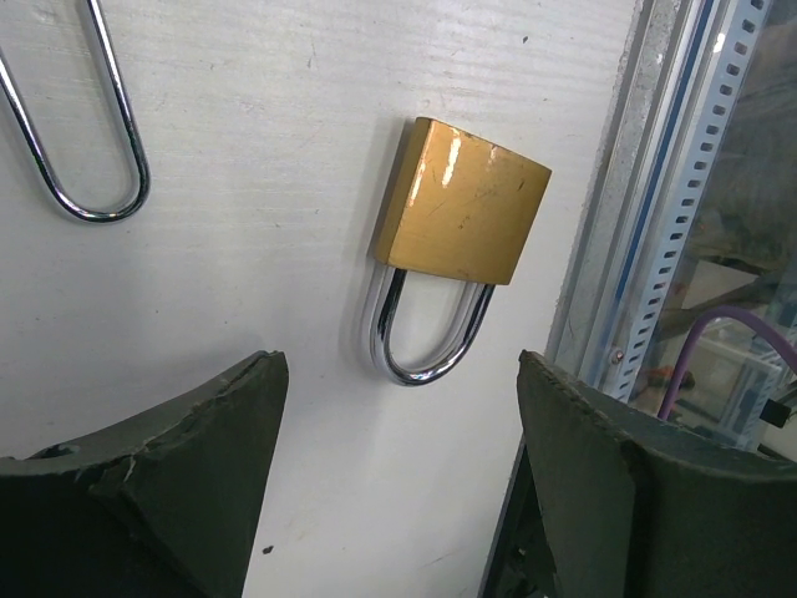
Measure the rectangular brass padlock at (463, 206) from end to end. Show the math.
Real span ≈ 4.9 cm
Endpoints: (440, 275), (485, 141)
Span in pixels = √((485 − 440)² + (275 − 141)²) = 141 px
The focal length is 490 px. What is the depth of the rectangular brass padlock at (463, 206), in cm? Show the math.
Distance from the camera = focal length × real span / span in pixels = 490 × 4.9 / 141 = 17.0 cm
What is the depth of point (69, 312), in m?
0.128
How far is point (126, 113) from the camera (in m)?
0.116
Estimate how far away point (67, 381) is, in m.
0.135
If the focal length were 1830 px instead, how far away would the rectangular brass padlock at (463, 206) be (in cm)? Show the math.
Distance from the camera = focal length × real span / span in pixels = 1830 × 4.9 / 141 = 63.6 cm
